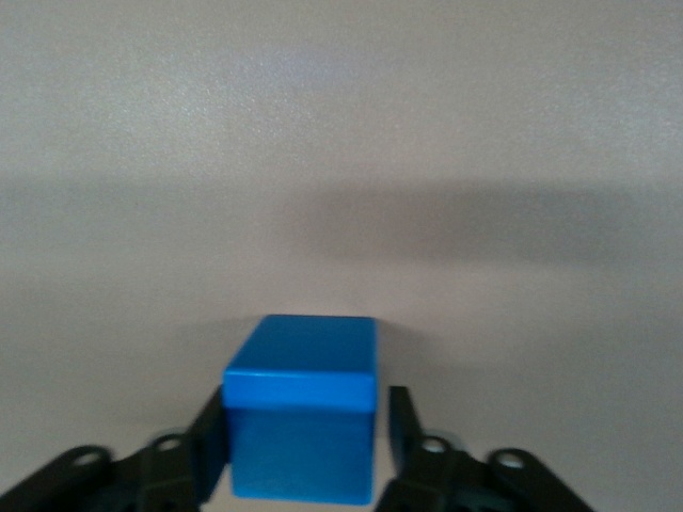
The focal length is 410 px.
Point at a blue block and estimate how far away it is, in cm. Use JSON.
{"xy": [303, 421], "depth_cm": 12.8}
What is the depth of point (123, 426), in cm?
18.7
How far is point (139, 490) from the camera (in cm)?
10.0
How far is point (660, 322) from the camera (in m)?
0.158
